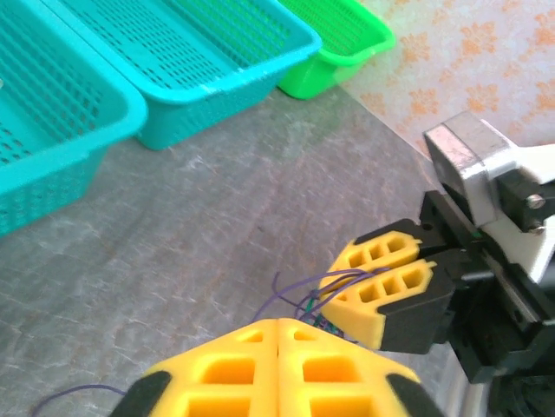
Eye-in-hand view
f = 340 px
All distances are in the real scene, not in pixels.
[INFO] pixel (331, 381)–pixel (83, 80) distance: 271 mm
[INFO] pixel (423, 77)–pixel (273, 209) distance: 420 mm
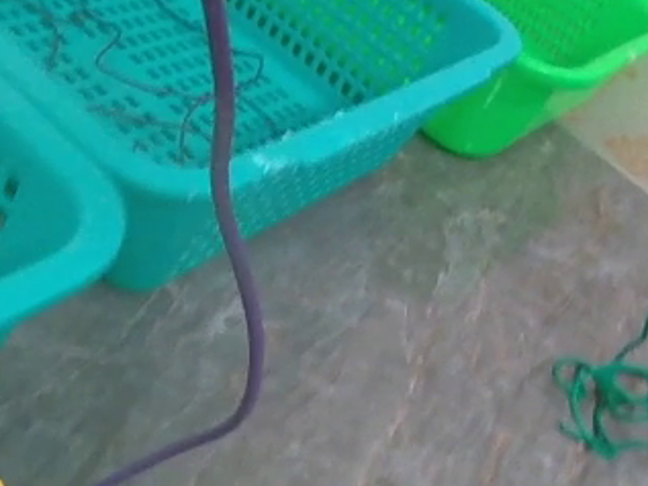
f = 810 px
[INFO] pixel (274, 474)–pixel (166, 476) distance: 42 mm
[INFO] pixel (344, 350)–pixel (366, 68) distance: 186 mm
